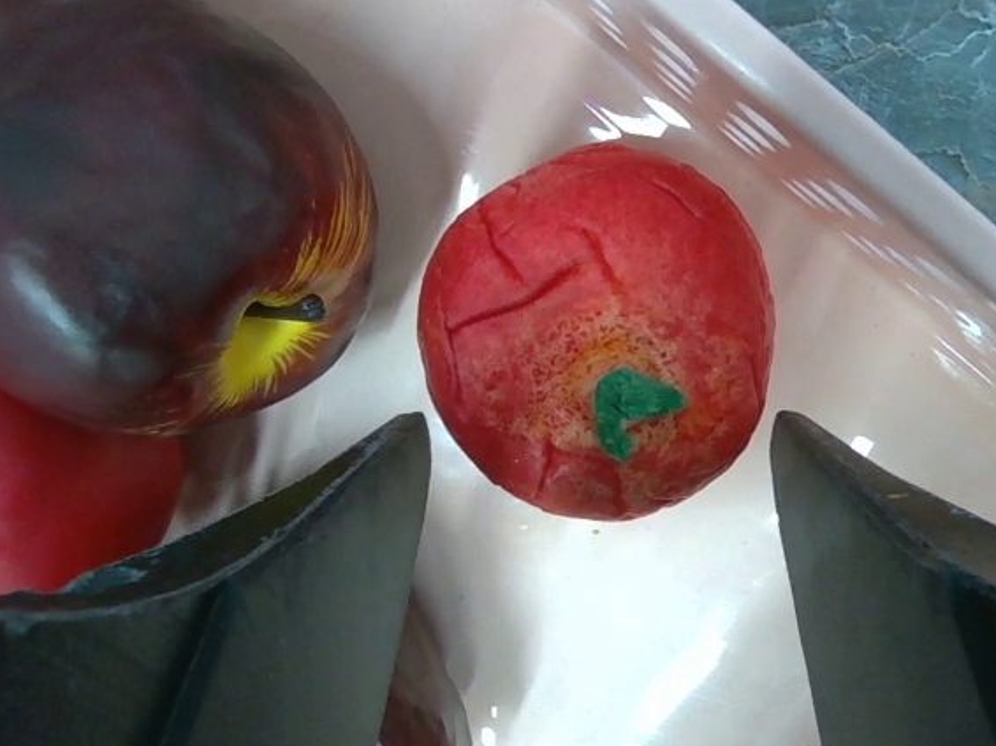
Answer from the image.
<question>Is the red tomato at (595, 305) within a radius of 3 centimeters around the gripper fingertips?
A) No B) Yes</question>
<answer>A</answer>
